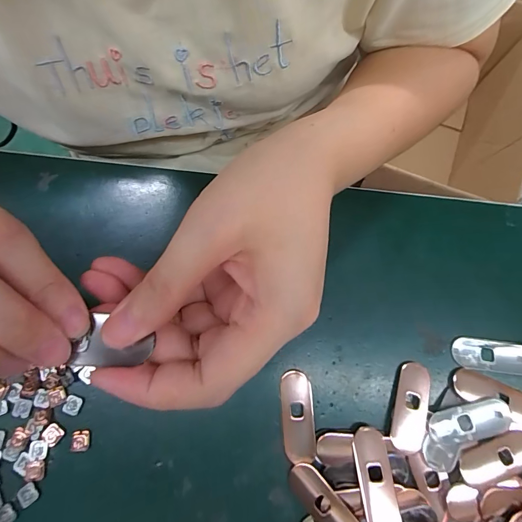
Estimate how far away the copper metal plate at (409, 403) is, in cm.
21.4
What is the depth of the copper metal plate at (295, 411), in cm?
21.3
